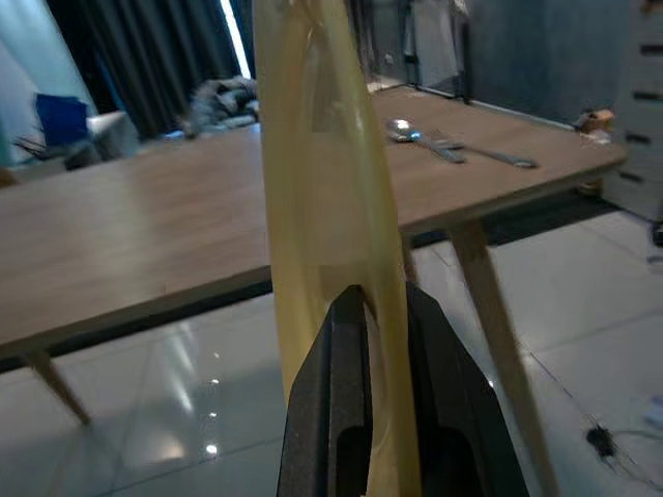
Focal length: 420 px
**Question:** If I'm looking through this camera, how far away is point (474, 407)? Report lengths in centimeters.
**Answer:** around 6.7 centimeters

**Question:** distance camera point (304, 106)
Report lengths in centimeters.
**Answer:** around 14.6 centimeters

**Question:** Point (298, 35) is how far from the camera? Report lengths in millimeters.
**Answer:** around 135 millimeters

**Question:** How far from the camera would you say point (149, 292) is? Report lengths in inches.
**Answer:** around 13.7 inches

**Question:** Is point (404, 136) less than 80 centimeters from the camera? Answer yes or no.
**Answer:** yes

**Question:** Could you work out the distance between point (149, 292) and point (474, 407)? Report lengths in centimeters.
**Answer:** around 32.9 centimeters

